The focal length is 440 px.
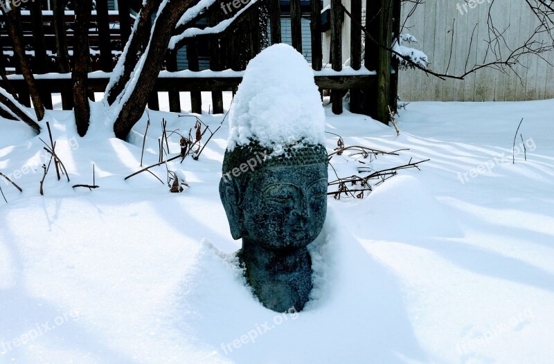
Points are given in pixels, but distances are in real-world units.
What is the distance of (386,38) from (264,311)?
4.16 m

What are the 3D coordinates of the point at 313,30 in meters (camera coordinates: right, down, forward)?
(0.42, -1.74, 5.11)

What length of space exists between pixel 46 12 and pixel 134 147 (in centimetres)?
760

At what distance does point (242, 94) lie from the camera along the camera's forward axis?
5.22ft

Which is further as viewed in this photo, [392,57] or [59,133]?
[392,57]

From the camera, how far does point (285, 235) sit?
59.4 inches

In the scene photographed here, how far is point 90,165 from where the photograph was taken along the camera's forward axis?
3.02 meters

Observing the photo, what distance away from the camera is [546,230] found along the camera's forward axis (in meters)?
2.05

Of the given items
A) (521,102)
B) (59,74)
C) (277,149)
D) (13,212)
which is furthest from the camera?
(521,102)

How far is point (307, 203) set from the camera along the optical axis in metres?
1.49

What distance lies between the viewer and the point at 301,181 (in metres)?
1.47

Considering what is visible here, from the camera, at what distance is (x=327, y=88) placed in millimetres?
5137

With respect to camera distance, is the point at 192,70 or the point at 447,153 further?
the point at 192,70

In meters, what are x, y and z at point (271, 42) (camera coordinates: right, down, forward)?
(-0.07, -1.61, 5.11)

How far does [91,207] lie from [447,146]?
3.08 meters

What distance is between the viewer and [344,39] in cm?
912

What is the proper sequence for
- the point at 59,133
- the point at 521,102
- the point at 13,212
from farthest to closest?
the point at 521,102 → the point at 59,133 → the point at 13,212

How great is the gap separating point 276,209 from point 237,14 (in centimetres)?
357

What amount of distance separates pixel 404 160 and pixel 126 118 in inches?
90.9

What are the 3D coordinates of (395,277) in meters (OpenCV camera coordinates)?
(0.44, 0.36, 1.66)

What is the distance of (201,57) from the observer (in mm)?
13031

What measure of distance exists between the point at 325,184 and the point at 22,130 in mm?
3486
